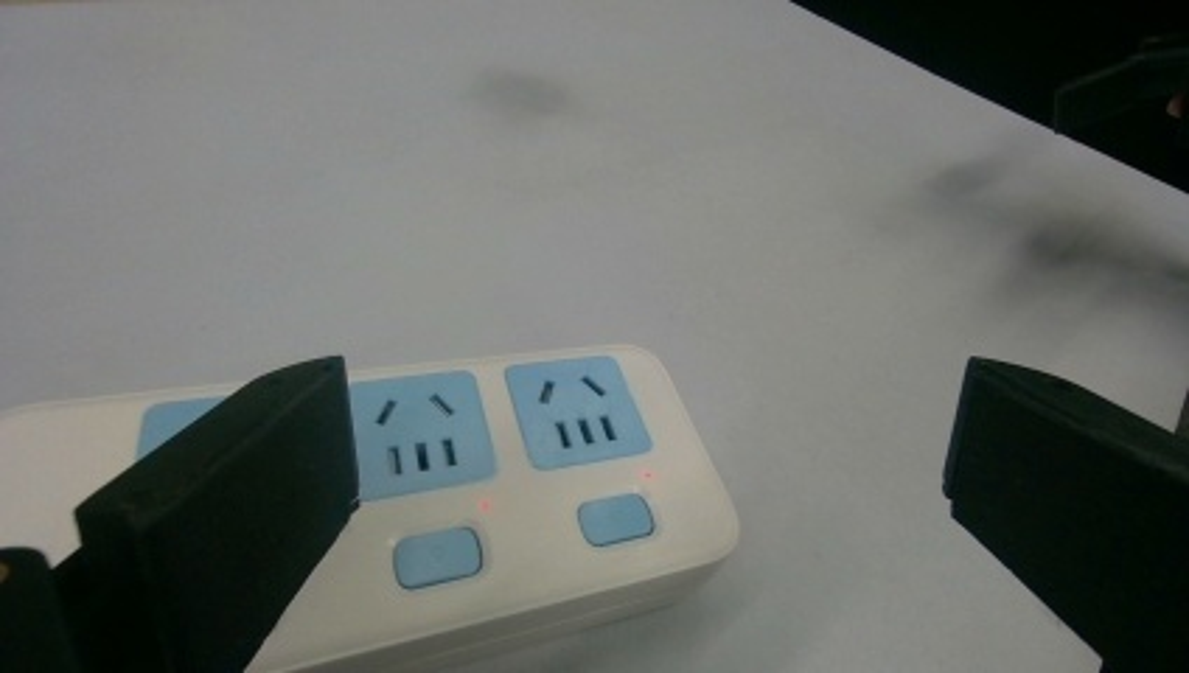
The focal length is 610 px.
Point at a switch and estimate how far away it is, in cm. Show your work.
Pixel: (436, 556)
Opposite edges: (393, 567), (481, 548)
Size in pixels = √((481 - 393)² + (567 - 548)²) = 90 px
Physical size ≈ 1.9 cm
Distance = focal length × physical size / size in pixels = 610 × 1.9 / 90 = 12.9 cm
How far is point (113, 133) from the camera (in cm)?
25.0
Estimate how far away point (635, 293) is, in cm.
25.1
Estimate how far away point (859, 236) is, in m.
0.318
